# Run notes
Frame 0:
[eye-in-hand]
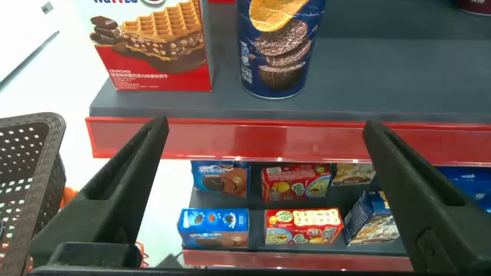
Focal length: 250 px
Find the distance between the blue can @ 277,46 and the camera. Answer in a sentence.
It's 20.1 cm away.
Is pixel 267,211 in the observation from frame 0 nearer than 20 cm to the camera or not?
No
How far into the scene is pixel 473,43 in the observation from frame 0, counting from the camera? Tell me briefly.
29.9 cm.
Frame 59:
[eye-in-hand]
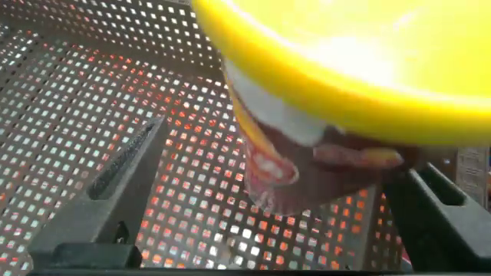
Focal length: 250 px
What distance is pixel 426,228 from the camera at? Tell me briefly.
8.1 cm from the camera.
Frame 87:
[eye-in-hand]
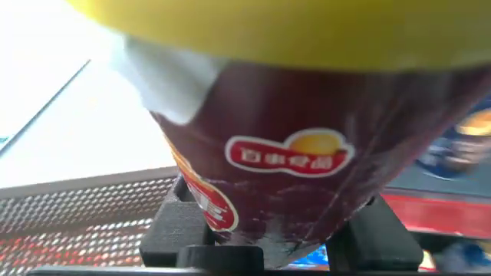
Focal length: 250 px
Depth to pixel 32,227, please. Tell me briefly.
Looks like 35.2 cm.
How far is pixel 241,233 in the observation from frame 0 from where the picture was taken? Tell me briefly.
Looks like 48.2 cm.
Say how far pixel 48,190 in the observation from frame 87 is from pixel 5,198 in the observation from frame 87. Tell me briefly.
4.7 cm
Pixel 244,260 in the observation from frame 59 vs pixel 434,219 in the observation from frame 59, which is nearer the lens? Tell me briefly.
Pixel 434,219 in the observation from frame 59, it seems.
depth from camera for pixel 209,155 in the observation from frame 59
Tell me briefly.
Roughly 24.4 cm from the viewpoint.
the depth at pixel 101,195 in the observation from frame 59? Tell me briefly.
8.1 cm.
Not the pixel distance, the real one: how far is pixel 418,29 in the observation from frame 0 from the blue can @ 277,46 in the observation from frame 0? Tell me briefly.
Roughly 23.6 cm.
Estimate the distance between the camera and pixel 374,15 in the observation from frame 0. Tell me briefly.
34.3 cm, roughly.
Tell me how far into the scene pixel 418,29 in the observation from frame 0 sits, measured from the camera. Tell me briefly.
31.7 cm, roughly.
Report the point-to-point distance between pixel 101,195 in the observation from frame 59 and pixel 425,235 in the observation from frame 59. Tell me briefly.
Estimated: 10.7 cm.
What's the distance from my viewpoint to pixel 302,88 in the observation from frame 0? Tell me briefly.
24.4 cm or so.
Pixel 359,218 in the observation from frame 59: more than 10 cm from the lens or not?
Yes
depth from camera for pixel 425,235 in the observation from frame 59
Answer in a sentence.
I'd estimate 8.2 cm.
